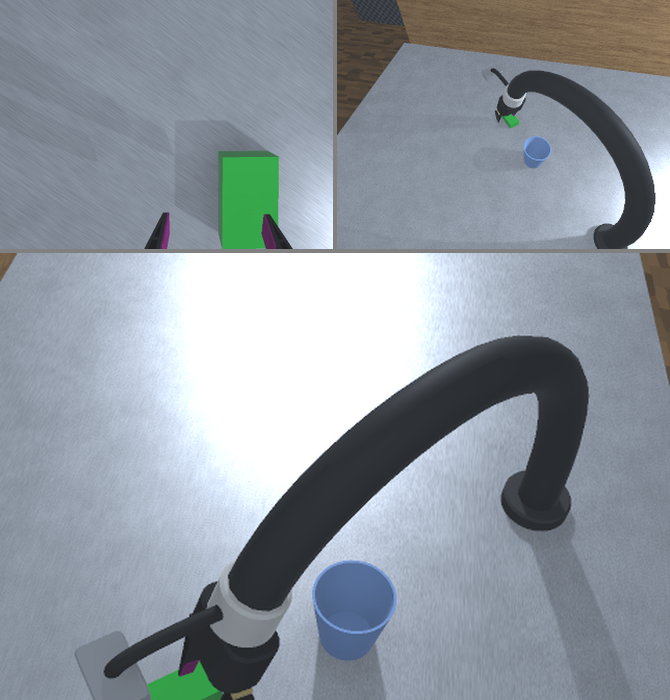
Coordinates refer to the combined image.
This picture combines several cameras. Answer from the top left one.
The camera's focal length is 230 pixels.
| the block seen at x=246, y=197 forward distance from tips along the gripper's axis (centimetres) | 2.2 |
| the block seen at x=246, y=197 left/right of gripper | right |
